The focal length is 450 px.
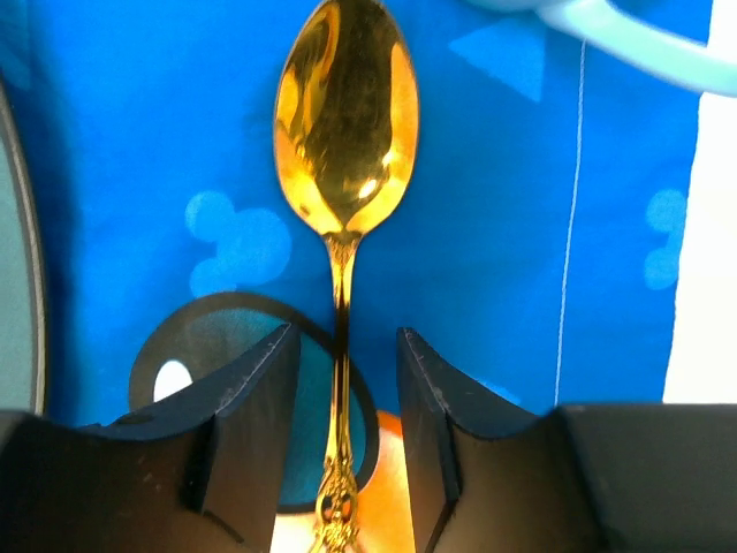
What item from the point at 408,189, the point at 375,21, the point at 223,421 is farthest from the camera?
the point at 408,189

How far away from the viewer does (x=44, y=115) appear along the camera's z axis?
12.4 cm

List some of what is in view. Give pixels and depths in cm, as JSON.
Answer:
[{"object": "gold spoon", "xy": [347, 128], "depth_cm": 12.5}]

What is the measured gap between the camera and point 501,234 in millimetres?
150

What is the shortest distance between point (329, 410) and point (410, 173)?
0.269ft

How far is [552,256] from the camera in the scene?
154mm

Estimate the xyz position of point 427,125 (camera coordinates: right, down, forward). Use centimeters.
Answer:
(2.0, -5.0, 14.0)

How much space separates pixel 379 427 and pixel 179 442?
0.101 meters

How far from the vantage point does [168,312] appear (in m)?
0.139

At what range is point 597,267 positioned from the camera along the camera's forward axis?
15.7cm

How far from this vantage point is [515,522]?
49 millimetres

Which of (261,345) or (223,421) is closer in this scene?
(223,421)

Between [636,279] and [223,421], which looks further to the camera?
[636,279]

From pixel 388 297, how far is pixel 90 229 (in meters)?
0.092

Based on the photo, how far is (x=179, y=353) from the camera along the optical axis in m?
0.142

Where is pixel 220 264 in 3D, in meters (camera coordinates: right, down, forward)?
(-0.044, -0.006, 0.138)

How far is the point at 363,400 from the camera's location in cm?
15.3

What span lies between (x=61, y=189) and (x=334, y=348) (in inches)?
3.67
